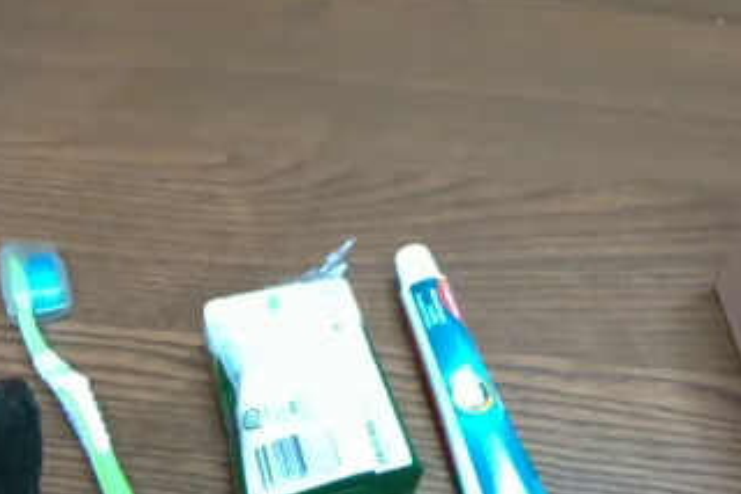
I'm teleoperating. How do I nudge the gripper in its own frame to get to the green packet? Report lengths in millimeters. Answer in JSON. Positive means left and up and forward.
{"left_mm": 26, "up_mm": -115, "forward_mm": 93}
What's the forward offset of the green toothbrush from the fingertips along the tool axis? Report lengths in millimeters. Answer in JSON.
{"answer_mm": 177}
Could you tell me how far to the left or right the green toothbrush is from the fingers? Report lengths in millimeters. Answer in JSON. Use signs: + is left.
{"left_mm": 153}
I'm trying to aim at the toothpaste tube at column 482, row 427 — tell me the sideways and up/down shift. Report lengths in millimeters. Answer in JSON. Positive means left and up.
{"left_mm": -24, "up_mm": -128}
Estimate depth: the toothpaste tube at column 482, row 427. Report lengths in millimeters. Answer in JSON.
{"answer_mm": 260}
